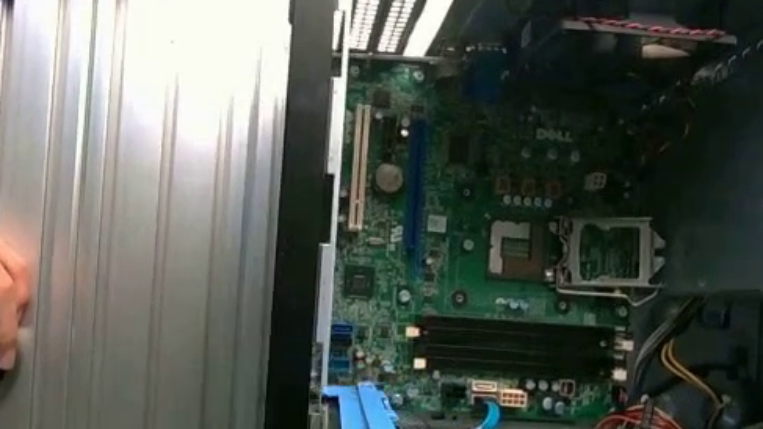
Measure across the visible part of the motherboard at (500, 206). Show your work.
Physical span ≈ 21.5 cm
Opposite edges: (487, 397), (508, 94)
Apparent span = sqrt((508 - 487)^2 + (397 - 94)^2) = 304 px
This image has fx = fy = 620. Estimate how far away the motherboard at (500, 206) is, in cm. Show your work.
Depth = focal length * physical span / apparent span = 620 * 21.5 / 304 = 43.8 cm
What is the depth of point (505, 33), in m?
0.375
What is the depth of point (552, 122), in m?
0.440
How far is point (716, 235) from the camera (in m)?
0.368
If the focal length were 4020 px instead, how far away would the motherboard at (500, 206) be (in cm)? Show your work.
Depth = focal length * physical span / apparent span = 4020 * 21.5 / 304 = 284.3 cm
